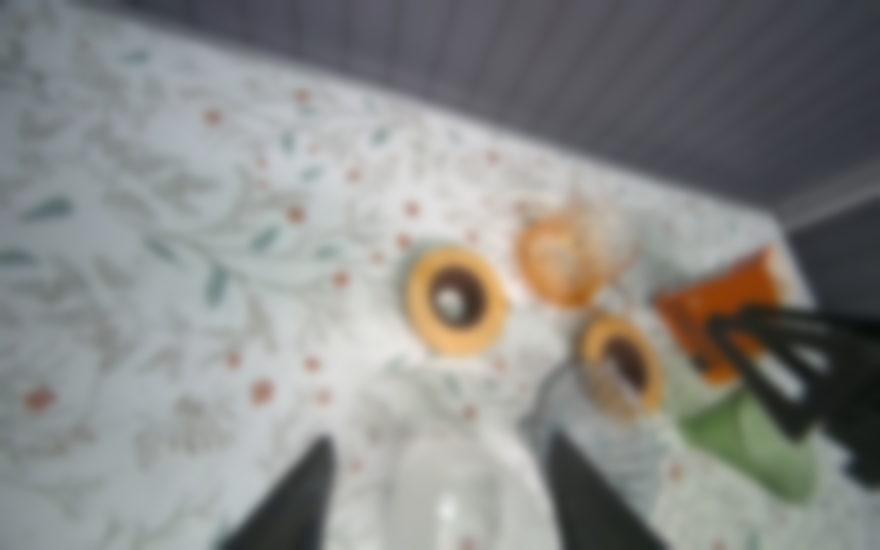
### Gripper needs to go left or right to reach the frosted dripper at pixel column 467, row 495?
Right

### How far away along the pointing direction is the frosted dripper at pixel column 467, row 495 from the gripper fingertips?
0.092 m

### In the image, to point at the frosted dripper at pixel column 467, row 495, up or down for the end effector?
Down

